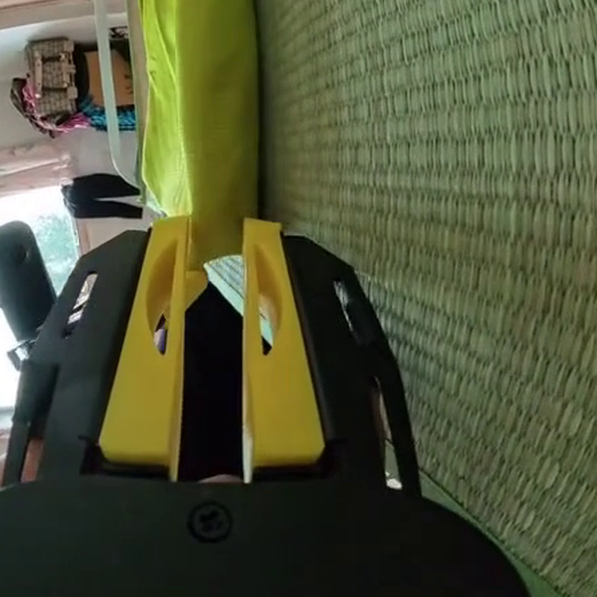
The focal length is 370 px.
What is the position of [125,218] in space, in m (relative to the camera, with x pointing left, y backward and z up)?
(1.698, -3.367, 0.767)

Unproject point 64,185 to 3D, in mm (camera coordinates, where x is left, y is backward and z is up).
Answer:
(2343, -3171, 1112)

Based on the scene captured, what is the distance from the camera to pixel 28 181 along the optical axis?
2990mm

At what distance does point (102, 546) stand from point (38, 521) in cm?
1.1

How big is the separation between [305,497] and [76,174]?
4034mm

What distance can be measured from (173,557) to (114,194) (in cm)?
384.3

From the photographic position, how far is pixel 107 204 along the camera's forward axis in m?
3.284

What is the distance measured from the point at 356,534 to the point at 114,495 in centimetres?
3.6

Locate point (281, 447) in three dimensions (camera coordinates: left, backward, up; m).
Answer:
(0.002, -0.068, -0.028)

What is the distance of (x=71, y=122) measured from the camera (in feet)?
8.327

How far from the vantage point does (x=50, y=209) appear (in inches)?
130.33

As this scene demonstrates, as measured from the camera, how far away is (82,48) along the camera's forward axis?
2394 millimetres

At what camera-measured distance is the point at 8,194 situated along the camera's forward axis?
2940 millimetres

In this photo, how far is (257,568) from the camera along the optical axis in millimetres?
46

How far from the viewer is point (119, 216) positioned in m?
3.336

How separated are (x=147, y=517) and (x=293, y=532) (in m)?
0.021

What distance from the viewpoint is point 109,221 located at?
3.508m
